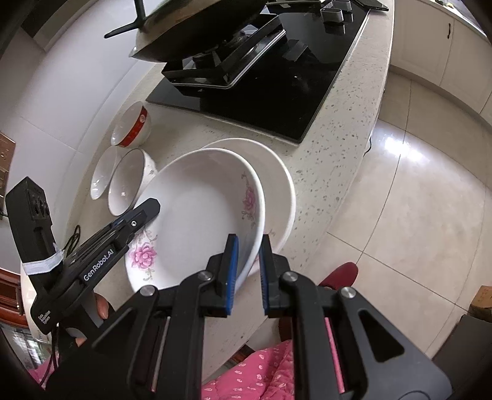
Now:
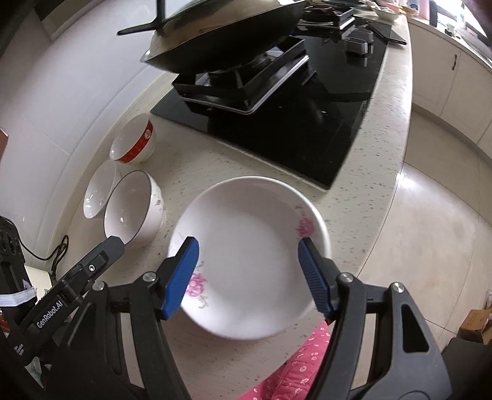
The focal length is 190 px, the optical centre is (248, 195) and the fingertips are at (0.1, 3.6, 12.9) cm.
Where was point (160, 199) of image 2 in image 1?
[153, 170]
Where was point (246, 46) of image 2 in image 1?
[221, 29]
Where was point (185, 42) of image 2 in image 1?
[163, 33]
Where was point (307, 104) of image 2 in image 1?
[283, 72]
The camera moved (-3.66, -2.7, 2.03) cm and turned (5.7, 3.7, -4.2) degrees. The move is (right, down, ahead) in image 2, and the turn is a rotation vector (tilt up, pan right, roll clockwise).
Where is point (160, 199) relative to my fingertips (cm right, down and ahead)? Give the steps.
Match in image 1: (153, 170)
Lens distortion: too large to triangulate
Estimated depth ~ 20.9 cm
Right of the camera ~ -10.4 cm
Down from the camera ~ 0.5 cm
From the fingertips = (right, down, depth) - fingertips = (-10.4, 0.5, 20.9) - (0.1, 3.6, 12.9) = (-10.5, -3.1, 8.0) cm
If I closed now, would that point be between the fingertips? no
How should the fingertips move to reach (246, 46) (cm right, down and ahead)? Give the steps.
Match in image 1: (221, 29)
Lens distortion: too large to triangulate
Estimated depth ~ 18.1 cm
Right of the camera ~ -0.2 cm
Down from the camera ~ -18.3 cm
From the fingertips = (right, down, depth) - fingertips = (-0.2, -18.3, 18.1) - (0.1, 3.6, 12.9) = (-0.3, -21.9, 5.2) cm
If I closed now, would that point be between the fingertips? no
